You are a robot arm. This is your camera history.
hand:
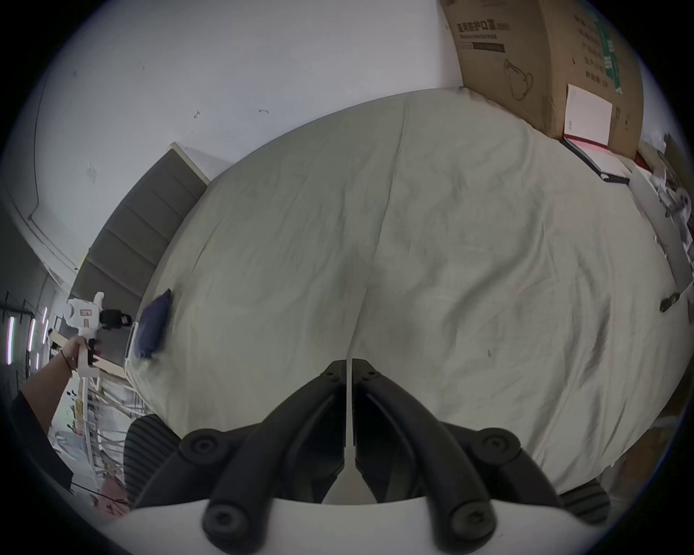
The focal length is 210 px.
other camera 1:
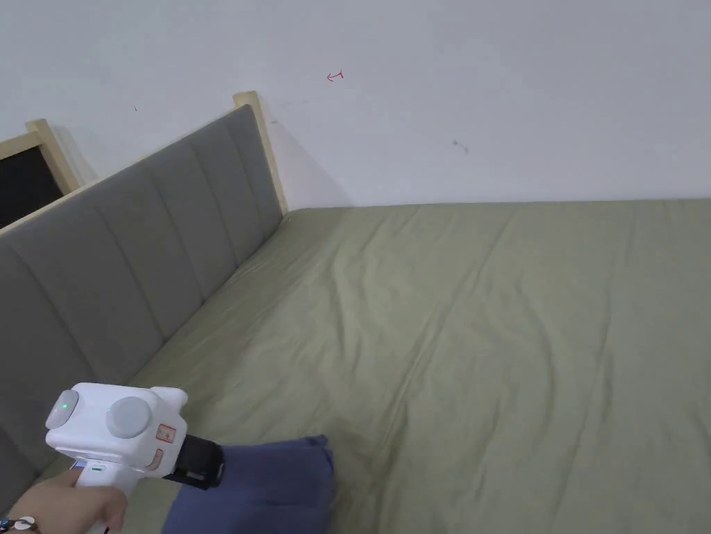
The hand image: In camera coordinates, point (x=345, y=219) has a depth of 12in.
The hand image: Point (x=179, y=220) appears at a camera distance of 32in.
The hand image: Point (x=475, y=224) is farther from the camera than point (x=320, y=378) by 5in.
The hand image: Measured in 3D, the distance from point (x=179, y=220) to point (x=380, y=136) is 42in.
